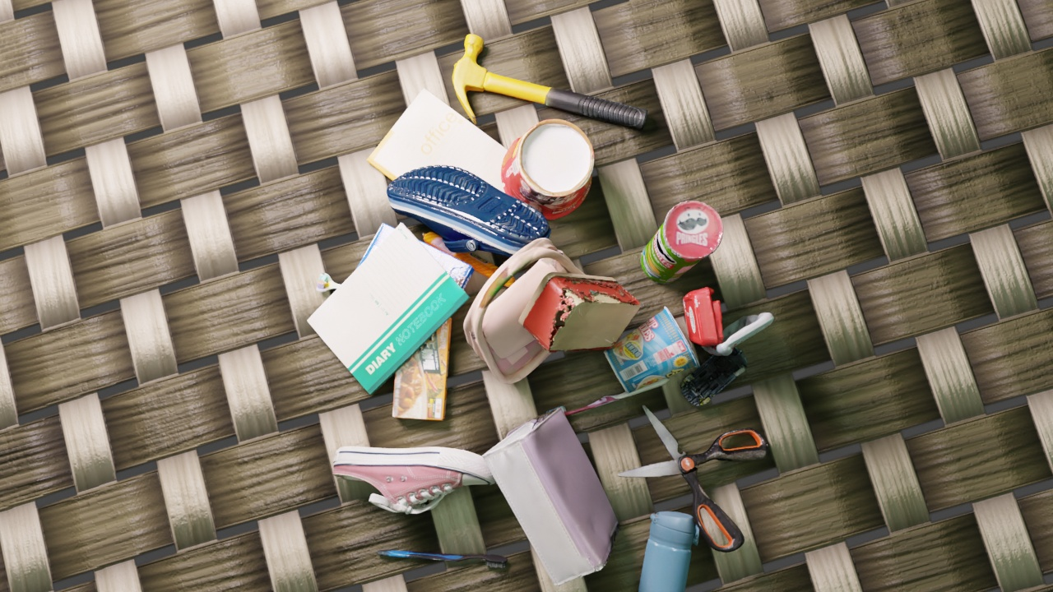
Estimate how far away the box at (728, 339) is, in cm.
101.4
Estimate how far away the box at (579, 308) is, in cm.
99.6
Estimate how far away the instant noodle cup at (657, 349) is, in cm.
107.2
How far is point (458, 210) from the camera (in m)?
1.041
